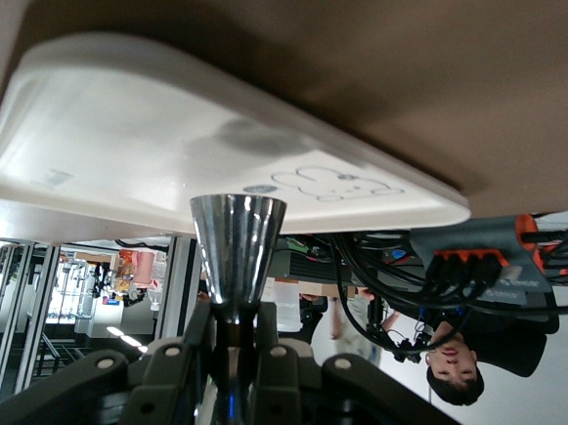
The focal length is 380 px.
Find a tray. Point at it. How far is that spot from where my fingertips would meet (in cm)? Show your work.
Where the fingertips would meet: at (234, 337), depth ≈ 16.4 cm
Tray: at (137, 123), depth ≈ 14.8 cm
Ahead = object depth − fingertip depth = 14.8 − 16.4 = -1.6 cm
Right of the fingertips ≈ -3.7 cm
Down from the fingertips ≈ -9.0 cm
Distance = √(ahead² + right² + down²) = √((-1.6)² + (-3.7)² + (-9.0)²) = 9.9 cm
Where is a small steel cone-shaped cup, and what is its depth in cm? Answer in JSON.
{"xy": [236, 238], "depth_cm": 13.7}
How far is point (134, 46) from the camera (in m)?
0.090
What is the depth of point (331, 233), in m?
0.375
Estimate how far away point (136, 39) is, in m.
0.091
